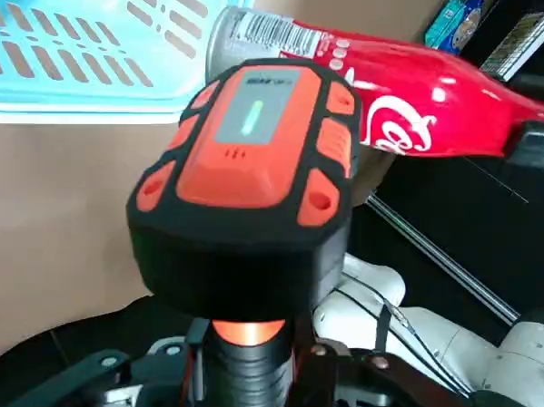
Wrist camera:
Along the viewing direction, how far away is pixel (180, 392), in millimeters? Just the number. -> 85
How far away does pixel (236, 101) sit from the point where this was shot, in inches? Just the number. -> 4.9
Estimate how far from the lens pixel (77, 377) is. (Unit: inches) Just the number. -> 3.7
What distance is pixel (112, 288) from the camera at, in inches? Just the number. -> 28.6
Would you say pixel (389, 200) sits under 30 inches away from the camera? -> No
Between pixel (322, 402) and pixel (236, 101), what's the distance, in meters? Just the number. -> 0.097
